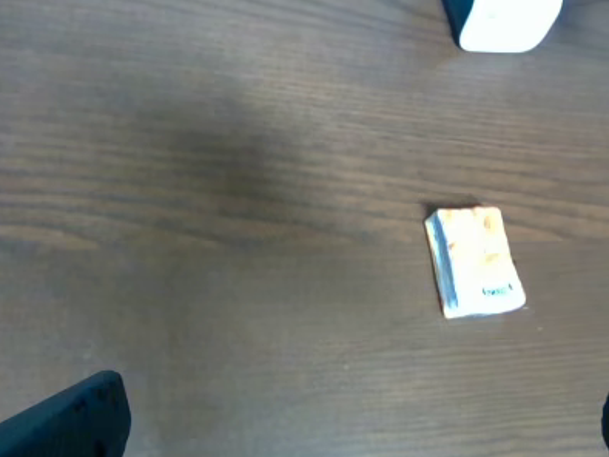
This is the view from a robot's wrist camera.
### What is the depth value of pixel 518,399?
Options: 33 centimetres | 59 centimetres
33 centimetres

### Quick sanity check: pixel 608,91 more than 83 centimetres out from the camera?
Options: No | Yes
No

### What's the distance from my viewpoint to pixel 264,14?
Options: 24 centimetres | 41 centimetres
41 centimetres

### Quick check: how far is pixel 20,51 from pixel 264,14?
Options: 18 centimetres | 12 centimetres
18 centimetres

### From pixel 443,317, how far is pixel 404,223?
Options: 11 centimetres | 7 centimetres
7 centimetres

